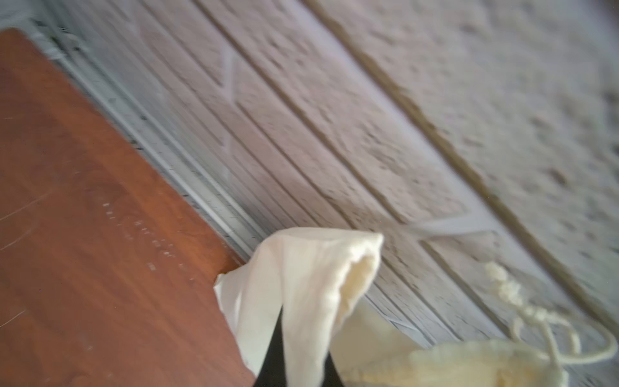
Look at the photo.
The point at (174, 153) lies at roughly 34.1 cm from the camera.
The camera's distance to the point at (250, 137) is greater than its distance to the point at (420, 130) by 9.6 cm.
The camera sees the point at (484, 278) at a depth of 11.2 cm.
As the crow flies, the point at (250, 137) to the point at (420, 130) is 12.9 cm.
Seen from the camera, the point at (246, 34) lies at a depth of 10.9 cm.
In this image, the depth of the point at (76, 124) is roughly 30.3 cm.
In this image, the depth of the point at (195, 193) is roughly 33.4 cm.
